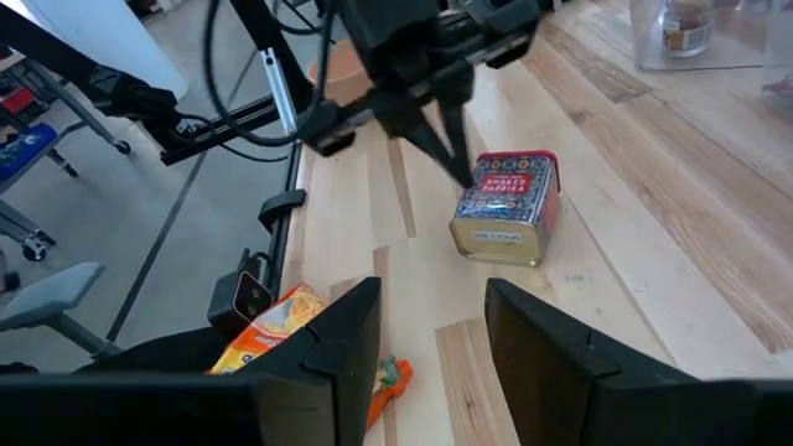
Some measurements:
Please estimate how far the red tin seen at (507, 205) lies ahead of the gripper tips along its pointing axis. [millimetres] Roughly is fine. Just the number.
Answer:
188
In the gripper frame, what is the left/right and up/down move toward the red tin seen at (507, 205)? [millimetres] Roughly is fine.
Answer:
right by 71, down by 34
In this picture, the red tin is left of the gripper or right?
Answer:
right
